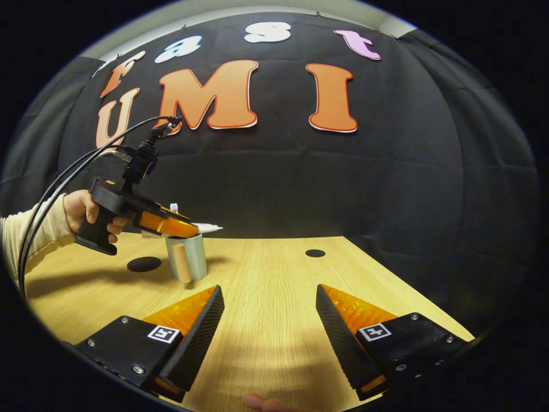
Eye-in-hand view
**Question:** Relative to the camera, is the surface at (x=417, y=195) farther off than the surface at (x=162, y=313)?
A: Yes B: No
**Answer:** A: Yes

**Question:** between the surface at (x=146, y=153) and the surface at (x=414, y=182) which is further from camera
A: the surface at (x=146, y=153) B: the surface at (x=414, y=182)
**Answer:** B: the surface at (x=414, y=182)

**Question:** Range to the surface at (x=136, y=201)?
A: 21 centimeters B: 37 centimeters C: 120 centimeters D: 67 centimeters
**Answer:** A: 21 centimeters

**Question:** the camera and the surface at (x=418, y=179) more than 30 centimeters apart?
A: Yes B: No
**Answer:** A: Yes

**Question:** I'd like the distance from the camera to the surface at (x=166, y=91).
A: 59 centimeters B: 85 centimeters C: 121 centimeters D: 41 centimeters
**Answer:** D: 41 centimeters

**Question:** Taking depth into account, what's the distance between the surface at (x=146, y=153) and the surface at (x=414, y=182)?
A: 73 centimeters B: 38 centimeters
**Answer:** A: 73 centimeters

**Question:** How distant is the surface at (x=417, y=195) from the surface at (x=418, y=179)?
A: 13 centimeters B: 6 centimeters
**Answer:** B: 6 centimeters

